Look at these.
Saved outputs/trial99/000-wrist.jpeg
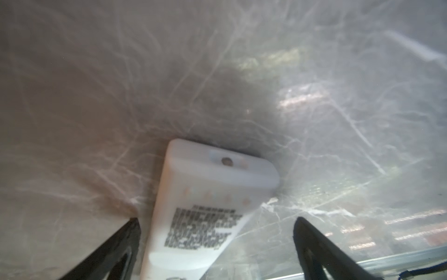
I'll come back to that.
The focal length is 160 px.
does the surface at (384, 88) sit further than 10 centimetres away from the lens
no

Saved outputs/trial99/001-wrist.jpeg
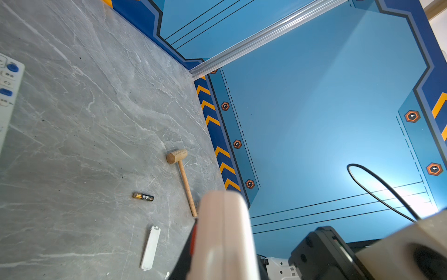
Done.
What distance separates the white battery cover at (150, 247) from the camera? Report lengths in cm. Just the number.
28.6

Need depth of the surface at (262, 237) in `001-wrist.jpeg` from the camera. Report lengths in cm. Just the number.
77.5

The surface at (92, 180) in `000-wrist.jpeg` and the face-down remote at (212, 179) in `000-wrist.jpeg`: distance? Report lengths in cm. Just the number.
6.3

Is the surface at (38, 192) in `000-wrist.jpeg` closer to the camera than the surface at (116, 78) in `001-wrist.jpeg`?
yes

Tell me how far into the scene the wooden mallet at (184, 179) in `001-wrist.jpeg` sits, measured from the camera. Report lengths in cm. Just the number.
43.8

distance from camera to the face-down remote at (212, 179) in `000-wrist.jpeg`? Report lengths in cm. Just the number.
6.1

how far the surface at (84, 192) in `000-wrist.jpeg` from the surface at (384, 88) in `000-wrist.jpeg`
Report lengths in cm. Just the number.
14.7

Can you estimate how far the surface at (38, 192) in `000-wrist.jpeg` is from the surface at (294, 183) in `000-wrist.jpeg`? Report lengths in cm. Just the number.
13.9

